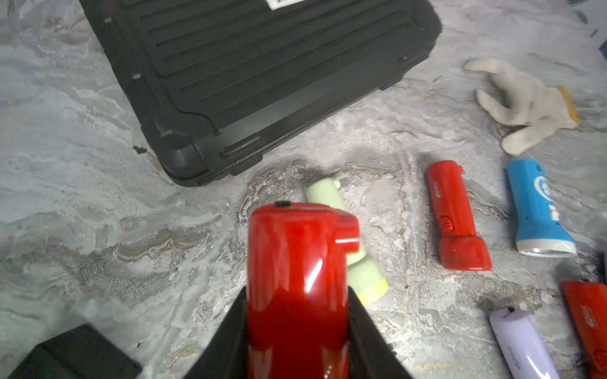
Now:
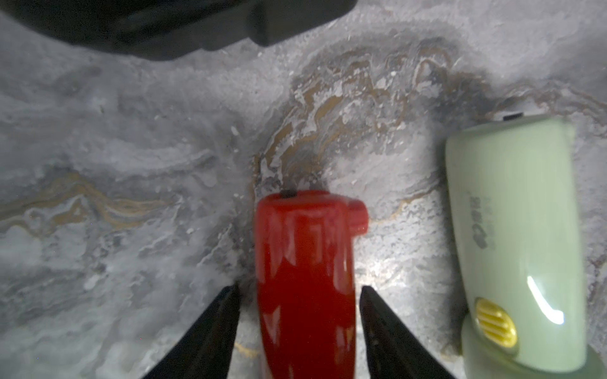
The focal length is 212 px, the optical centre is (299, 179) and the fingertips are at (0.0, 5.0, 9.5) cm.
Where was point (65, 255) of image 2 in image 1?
[162, 265]
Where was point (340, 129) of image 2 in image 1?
[267, 196]
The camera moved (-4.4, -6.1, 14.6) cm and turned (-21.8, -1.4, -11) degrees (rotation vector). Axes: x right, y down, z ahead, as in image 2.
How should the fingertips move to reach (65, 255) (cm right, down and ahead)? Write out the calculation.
In image 1: (162, 265)
Lens distortion: small
With the camera's turn undone = (162, 265) rotated by (21.8, 1.4, 11) degrees = (171, 155)
Parallax in x = 171 − 65 = 106 px
Pixels from centre = 171 − 299 = -128 px
Depth = (focal length × move right − pixels from centre × move ahead) ÷ parallax = (212 × (-4.4) − (-128) × 14.6) ÷ 106 = (-932.8 − (-1868.8)) ÷ 106 = 936 ÷ 106 = 8.8 cm
Right of the camera ≈ -9.7 cm
Down from the camera ≈ 3.0 cm
Offset = (right, down, depth) − fingertips = (-9.7, 3.0, 8.8) − (0.0, 5.0, 9.5) = (-9.7, -2.0, -0.7) cm
Between the fingers? no
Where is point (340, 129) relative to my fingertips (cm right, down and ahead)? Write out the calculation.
In image 1: (267, 196)
Lens distortion: small
With the camera's turn undone = (267, 196) rotated by (21.8, 1.4, 11) degrees = (276, 108)
Parallax in x = 276 − 340 = -64 px
Pixels from centre = 276 − 299 = -23 px
Depth = (focal length × move right − pixels from centre × move ahead) ÷ parallax = (212 × (-4.4) − (-23) × 14.6) ÷ (-64) = (-932.8 − (-335.8)) ÷ (-64) = -597 ÷ (-64) = 9.3 cm
Right of the camera ≈ 1.8 cm
Down from the camera ≈ -2.0 cm
Offset = (right, down, depth) − fingertips = (1.8, -2.0, 9.3) − (0.0, 5.0, 9.5) = (1.8, -7.0, -0.2) cm
Between the fingers? no
